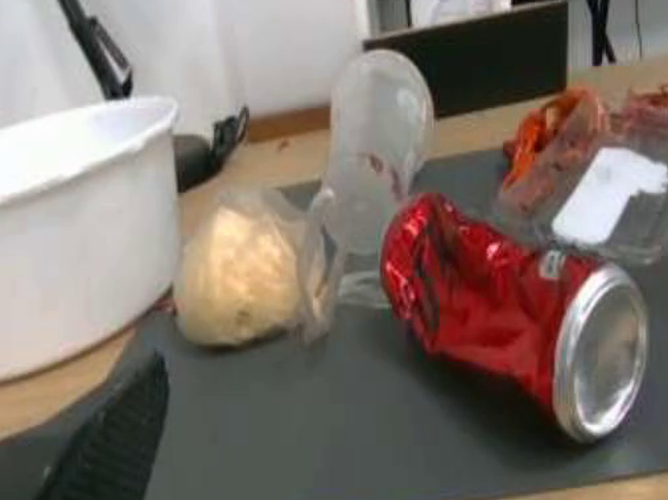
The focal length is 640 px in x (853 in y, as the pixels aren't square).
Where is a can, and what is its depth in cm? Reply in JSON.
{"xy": [555, 322], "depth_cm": 25.5}
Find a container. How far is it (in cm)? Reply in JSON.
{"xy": [4, 250], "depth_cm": 37.7}
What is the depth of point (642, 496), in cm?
25.0
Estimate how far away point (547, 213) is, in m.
0.395
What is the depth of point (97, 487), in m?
0.093
